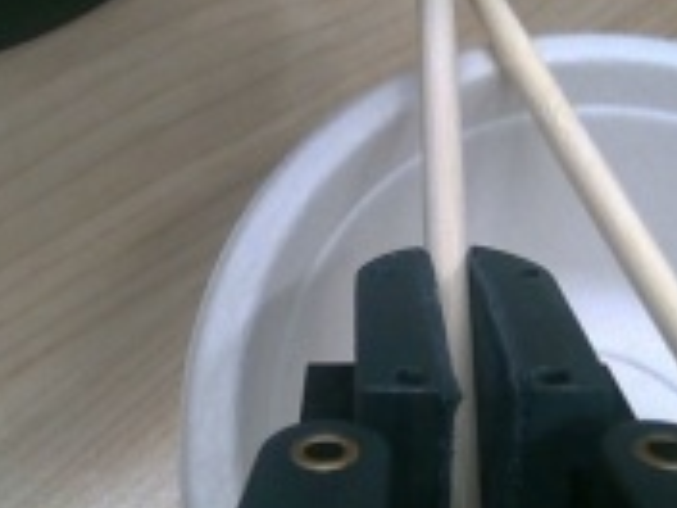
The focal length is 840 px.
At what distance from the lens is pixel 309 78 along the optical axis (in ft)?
0.616

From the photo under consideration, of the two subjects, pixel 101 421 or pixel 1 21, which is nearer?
pixel 101 421

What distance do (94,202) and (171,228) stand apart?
0.64 inches

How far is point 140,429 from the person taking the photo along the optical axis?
0.144m

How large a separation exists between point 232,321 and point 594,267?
83mm

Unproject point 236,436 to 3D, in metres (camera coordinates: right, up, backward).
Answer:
(-0.012, -0.022, -0.101)

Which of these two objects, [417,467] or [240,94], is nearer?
[417,467]

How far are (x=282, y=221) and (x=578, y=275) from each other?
0.071 metres

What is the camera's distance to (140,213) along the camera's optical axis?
165 mm

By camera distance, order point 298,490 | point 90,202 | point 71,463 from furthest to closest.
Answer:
1. point 90,202
2. point 71,463
3. point 298,490

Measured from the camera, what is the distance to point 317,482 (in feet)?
0.218

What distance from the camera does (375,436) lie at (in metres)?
0.072

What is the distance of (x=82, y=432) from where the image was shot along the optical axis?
0.143m

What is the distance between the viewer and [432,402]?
77mm

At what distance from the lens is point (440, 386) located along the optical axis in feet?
0.255

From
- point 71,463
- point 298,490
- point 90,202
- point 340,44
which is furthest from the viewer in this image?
point 340,44

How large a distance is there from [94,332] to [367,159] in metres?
0.067

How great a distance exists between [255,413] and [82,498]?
0.046 meters

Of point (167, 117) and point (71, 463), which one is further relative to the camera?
point (167, 117)

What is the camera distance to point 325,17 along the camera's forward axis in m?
0.198

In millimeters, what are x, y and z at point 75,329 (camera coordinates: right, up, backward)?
(-48, -14, -152)

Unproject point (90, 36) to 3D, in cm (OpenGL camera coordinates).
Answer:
(-5.5, 4.8, -18.7)
